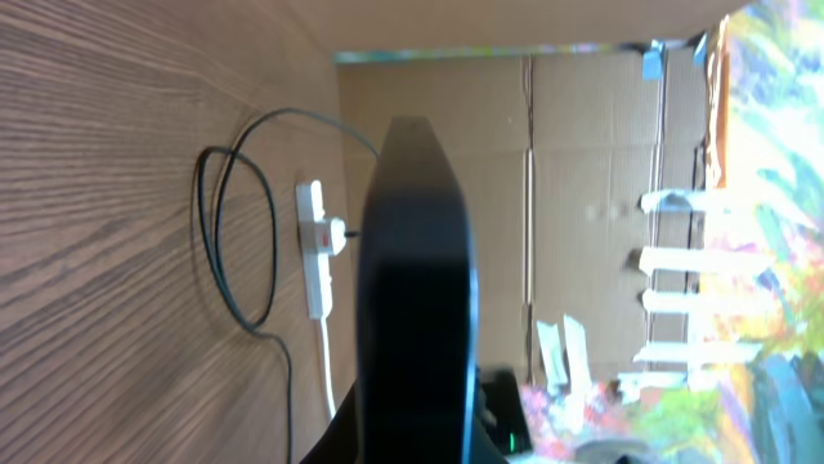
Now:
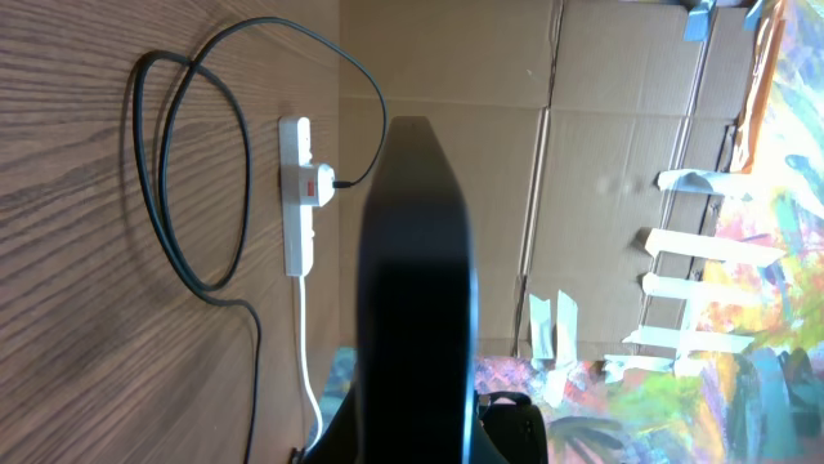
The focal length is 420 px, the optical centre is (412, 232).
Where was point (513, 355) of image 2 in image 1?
[528, 383]
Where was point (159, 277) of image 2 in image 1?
[217, 315]
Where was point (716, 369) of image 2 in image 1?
[731, 380]
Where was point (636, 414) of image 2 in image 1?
[660, 433]
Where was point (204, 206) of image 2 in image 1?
[244, 260]
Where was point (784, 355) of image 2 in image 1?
[796, 359]
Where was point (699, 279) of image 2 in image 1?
[697, 291]
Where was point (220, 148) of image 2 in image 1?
[253, 214]
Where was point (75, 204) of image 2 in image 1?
[167, 261]
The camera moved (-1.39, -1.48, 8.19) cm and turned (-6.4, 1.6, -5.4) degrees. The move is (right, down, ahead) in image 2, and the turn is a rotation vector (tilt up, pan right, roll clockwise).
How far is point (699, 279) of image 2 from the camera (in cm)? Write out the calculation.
In image 1: (697, 291)
Lens distortion: small
With the camera's turn undone = (697, 291) rotated by (6.4, -1.6, 5.4) degrees = (672, 268)
Parallax in x = 672 - 699 = -27 px
Pixels from centre = 672 - 412 = 260 px
Depth = (focal length * move right - pixels from centre * move ahead) / parallax = (420 * (-1.39) - 260 * 8.19) / (-27) = (-583.8 - 2129.4) / (-27) = -2713.2 / (-27) = 100.5 cm
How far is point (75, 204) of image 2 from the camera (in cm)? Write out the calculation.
In image 1: (167, 261)
Lens distortion: small
With the camera's turn undone = (167, 261) rotated by (6.4, -1.6, 5.4) degrees = (151, 190)
Parallax in x = 151 - 75 = 76 px
Pixels from centre = 151 - 412 = -261 px
Depth = (focal length * move right - pixels from centre * move ahead) / parallax = (420 * (-1.39) - (-261) * 8.19) / 76 = (-583.8 - (-2137.59)) / 76 = 1553.79 / 76 = 20.4 cm
